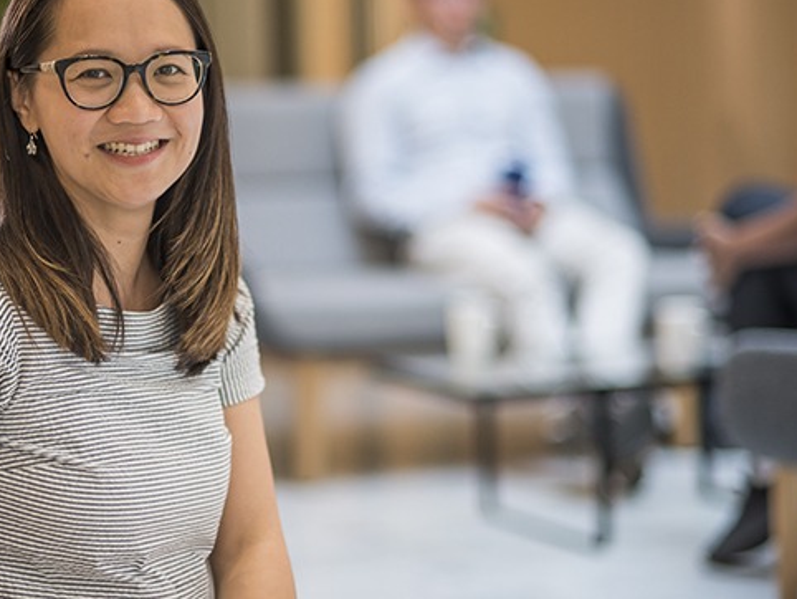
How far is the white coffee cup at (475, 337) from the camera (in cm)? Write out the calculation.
Edge pixels: (472, 290), (471, 374)
Real size ≈ 20.7 cm
Size in the image = √((472 − 471)² + (374 − 290)²) = 84 px
Focal length ≈ 1600 px
Distance from the camera = focal length × real size ÷ size in the image = 1600 × 20.7 ÷ 84 = 394.3 cm
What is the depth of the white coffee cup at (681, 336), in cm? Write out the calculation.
Edge pixels: (681, 295), (681, 379)
Real size ≈ 20.0 cm
Size in the image = 379 − 295 = 84 px
Distance from the camera = focal length × real size ÷ size in the image = 1600 × 20.0 ÷ 84 = 381.0 cm
